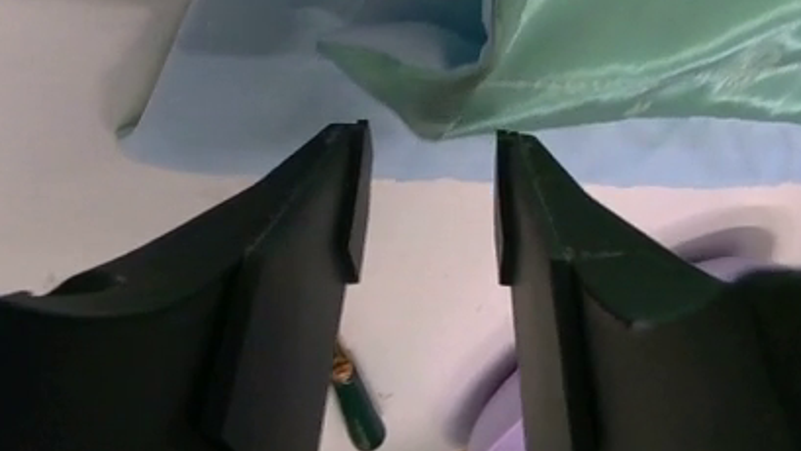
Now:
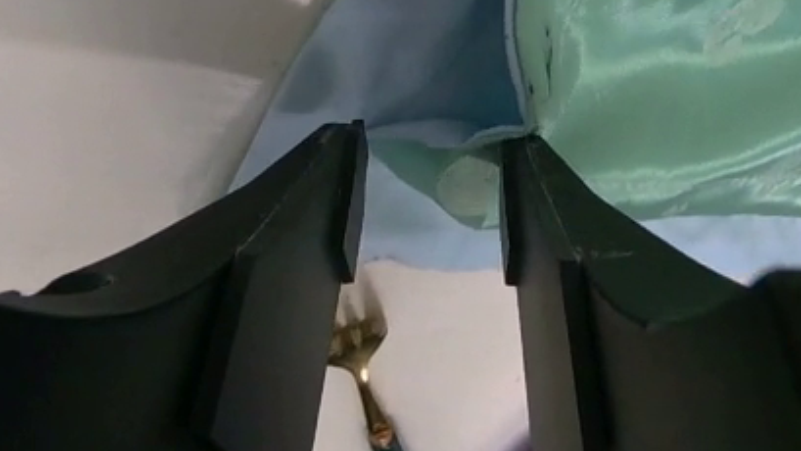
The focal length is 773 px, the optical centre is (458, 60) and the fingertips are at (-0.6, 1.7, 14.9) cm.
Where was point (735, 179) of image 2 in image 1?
[698, 74]
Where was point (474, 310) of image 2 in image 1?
[432, 226]
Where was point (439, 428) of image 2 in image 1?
[401, 362]
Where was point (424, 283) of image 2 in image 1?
[379, 196]
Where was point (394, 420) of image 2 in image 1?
[354, 354]
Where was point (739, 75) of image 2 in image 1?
out of view
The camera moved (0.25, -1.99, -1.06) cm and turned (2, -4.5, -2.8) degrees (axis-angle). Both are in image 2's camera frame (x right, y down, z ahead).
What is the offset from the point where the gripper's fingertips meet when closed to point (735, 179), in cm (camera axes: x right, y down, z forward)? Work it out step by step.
Same point in image 1: (698, 74)
Lens distortion: small
Corrected for the turn = (698, 74) rotated by (-2, 4.5, 2.8) degrees = (765, 115)
Shift in y = 115 - 179 = -64 px
Pixels from centre = 115 - 60 = 55 px
Depth = (focal length * move down - pixels from centre * move ahead) / shift = (773 * (-1.99) - 55 * (-1.06)) / (-64) = (-1538.27 - (-58.3)) / (-64) = -1479.97 / (-64) = 23.1 cm
Right of the camera = (x - centre x) * depth / focal length = (735 - 458) * 23.1 / 773 = 8.3 cm
Down from the camera = (y - centre y) * depth / focal length = (179 - 60) * 23.1 / 773 = 3.6 cm
From the fingertips = (right, down, depth) - fingertips = (8.3, 3.6, 23.1) - (-0.6, 1.7, 14.9) = (8.9, 1.9, 8.2) cm
Between the fingers? no
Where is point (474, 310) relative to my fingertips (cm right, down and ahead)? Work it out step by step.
Same point in image 1: (432, 226)
Lens distortion: small
Corrected for the turn = (432, 226) rotated by (-2, 4.5, 2.8) degrees = (484, 254)
Shift in y = 254 - 310 = -56 px
Pixels from centre = 254 - 60 = 194 px
Depth = (focal length * move down - pixels from centre * move ahead) / shift = (773 * (-1.99) - 194 * (-1.06)) / (-56) = (-1538.27 - (-205.64)) / (-56) = -1332.63 / (-56) = 23.8 cm
Right of the camera = (x - centre x) * depth / focal length = (474 - 458) * 23.8 / 773 = 0.5 cm
Down from the camera = (y - centre y) * depth / focal length = (310 - 60) * 23.8 / 773 = 7.7 cm
From the fingertips = (right, down, depth) - fingertips = (0.5, 7.7, 23.8) - (-0.6, 1.7, 14.9) = (1.1, 6.0, 8.9) cm
Between the fingers? no
